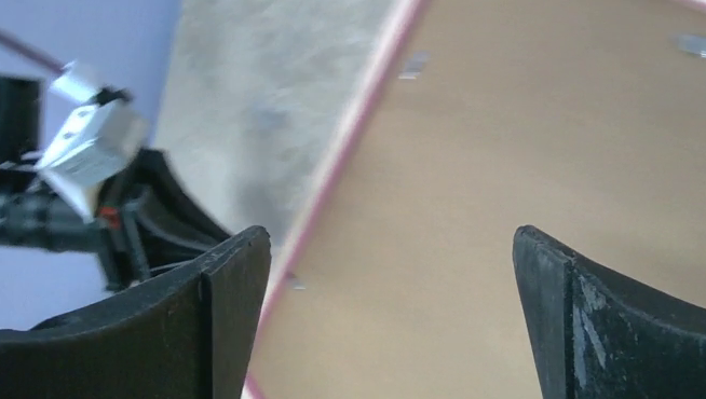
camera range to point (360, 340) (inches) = 14.2
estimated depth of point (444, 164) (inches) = 12.2
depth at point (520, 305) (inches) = 10.7
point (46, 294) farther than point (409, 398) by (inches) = 12.8
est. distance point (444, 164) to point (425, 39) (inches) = 3.6
